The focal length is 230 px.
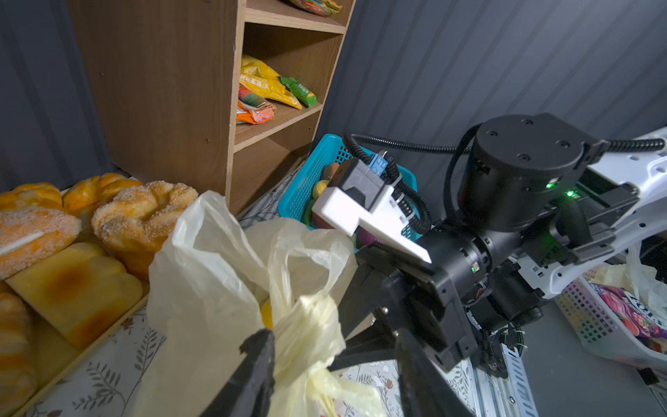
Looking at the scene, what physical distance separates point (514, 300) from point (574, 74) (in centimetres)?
45.6

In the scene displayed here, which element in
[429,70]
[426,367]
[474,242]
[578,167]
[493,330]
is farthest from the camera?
[429,70]

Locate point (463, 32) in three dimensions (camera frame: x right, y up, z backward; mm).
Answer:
(275, 350, -495)

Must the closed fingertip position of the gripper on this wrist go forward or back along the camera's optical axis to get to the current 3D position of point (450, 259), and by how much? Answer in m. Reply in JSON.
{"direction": "forward", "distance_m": 0.087}

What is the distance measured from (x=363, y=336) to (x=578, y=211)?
198 mm

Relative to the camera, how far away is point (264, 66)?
0.476 m

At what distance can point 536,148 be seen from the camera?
14.6 centimetres

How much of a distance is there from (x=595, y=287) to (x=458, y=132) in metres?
0.487

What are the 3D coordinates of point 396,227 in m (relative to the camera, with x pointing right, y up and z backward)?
(0.050, -0.014, -0.185)

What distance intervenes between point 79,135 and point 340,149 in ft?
1.652

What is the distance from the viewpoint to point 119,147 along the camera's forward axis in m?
0.414

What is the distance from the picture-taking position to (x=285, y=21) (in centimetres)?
29.6

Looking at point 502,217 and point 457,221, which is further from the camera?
point 457,221

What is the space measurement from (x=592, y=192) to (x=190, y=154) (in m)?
0.471

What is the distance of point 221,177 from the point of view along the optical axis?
0.350m

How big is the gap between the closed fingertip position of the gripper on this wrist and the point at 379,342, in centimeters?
11.0

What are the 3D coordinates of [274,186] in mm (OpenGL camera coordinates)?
(-136, 48, -540)

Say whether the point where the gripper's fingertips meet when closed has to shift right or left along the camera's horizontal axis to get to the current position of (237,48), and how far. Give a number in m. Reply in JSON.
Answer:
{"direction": "left", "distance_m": 0.101}

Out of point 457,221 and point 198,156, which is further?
point 198,156

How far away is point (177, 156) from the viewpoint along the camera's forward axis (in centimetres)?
36.6

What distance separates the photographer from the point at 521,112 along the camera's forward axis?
0.542m

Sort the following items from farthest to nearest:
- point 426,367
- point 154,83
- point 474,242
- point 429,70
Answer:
point 429,70 > point 154,83 > point 474,242 > point 426,367

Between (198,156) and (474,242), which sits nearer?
(474,242)

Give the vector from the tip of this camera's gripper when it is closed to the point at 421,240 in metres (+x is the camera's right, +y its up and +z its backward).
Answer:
(0.077, 0.025, -0.109)

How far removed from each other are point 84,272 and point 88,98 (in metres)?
0.273

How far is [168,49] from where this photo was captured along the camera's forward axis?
0.913 ft

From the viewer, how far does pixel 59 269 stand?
26.2 cm
